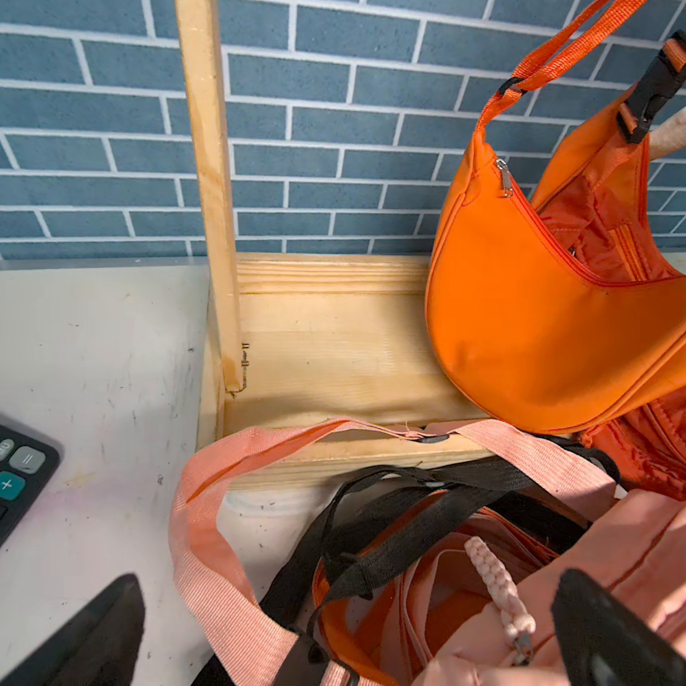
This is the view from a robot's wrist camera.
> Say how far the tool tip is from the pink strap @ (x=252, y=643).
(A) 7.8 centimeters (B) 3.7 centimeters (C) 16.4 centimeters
C
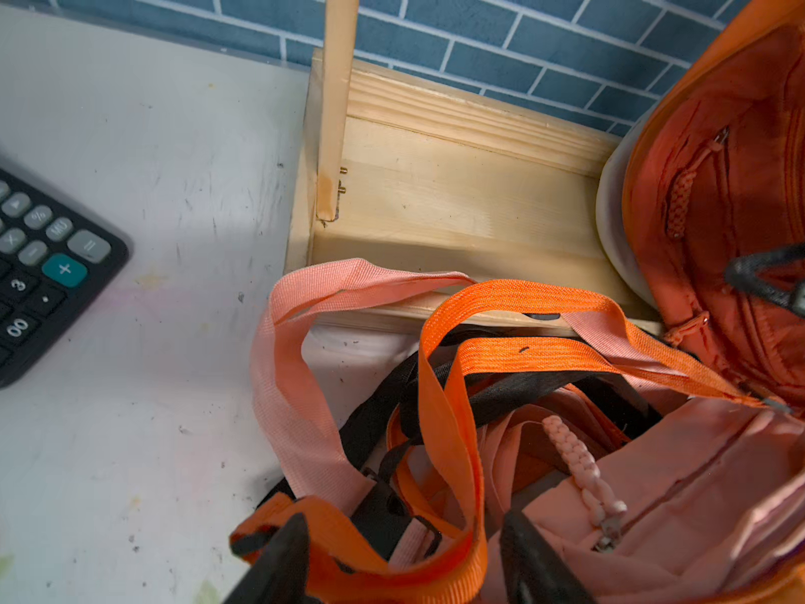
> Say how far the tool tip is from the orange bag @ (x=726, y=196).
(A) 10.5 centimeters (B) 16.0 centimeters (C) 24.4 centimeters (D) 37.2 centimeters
D
